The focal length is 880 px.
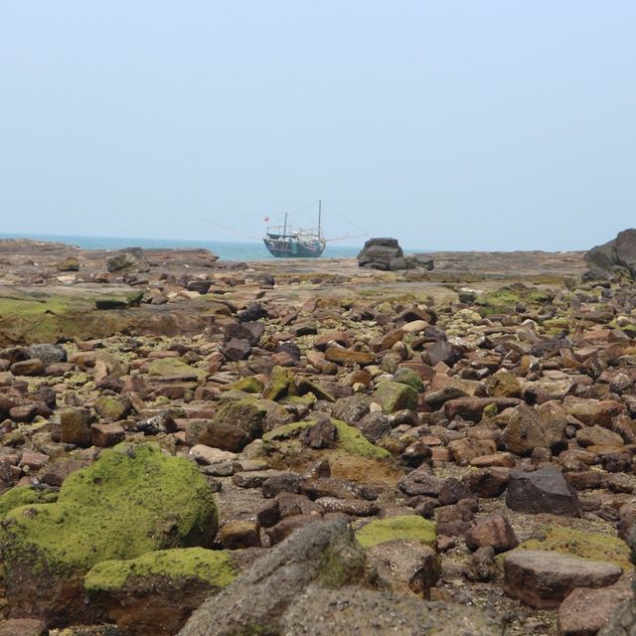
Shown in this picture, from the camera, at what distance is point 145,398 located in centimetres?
903

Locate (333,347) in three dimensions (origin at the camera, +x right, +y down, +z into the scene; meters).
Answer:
(0.20, 0.37, 11.30)

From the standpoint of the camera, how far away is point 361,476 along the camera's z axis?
6.22 meters

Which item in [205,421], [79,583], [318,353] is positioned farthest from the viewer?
[318,353]

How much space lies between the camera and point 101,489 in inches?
182

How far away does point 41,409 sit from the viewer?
8234 millimetres

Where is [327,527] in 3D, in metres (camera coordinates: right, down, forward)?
(0.03, 0.74, 3.11)

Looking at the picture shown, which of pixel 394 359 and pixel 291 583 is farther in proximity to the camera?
pixel 394 359

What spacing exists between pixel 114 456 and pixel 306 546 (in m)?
2.18

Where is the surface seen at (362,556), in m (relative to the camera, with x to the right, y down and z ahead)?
(0.16, 0.84, 3.10)

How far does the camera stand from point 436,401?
334 inches

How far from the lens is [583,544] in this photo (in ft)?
14.6

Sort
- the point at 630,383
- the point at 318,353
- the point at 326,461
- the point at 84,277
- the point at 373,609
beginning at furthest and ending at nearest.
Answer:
the point at 84,277, the point at 318,353, the point at 630,383, the point at 326,461, the point at 373,609

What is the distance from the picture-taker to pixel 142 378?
9.94 m

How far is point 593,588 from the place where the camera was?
374cm

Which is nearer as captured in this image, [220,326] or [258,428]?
[258,428]

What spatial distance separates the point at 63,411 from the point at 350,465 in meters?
2.79

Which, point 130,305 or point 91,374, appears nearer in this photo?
point 91,374

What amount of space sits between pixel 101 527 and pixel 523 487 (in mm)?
2607

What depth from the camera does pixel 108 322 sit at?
1336 centimetres

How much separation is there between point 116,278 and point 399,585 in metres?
19.3

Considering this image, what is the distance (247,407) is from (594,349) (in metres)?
5.28

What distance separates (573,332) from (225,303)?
242 inches
